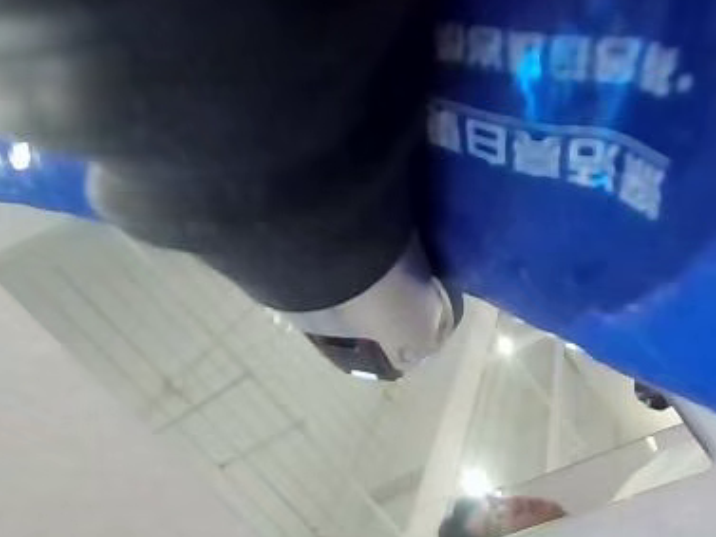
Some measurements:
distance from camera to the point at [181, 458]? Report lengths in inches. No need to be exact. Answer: The depth is 30 inches.
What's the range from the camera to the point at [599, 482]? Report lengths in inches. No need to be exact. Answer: It's roughly 23 inches from the lens.
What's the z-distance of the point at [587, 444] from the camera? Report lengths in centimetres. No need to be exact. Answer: 56 centimetres, roughly.
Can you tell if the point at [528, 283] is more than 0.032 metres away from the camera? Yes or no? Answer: Yes
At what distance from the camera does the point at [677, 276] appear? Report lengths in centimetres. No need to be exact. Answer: Roughly 6 centimetres.
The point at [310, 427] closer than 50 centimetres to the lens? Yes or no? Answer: No
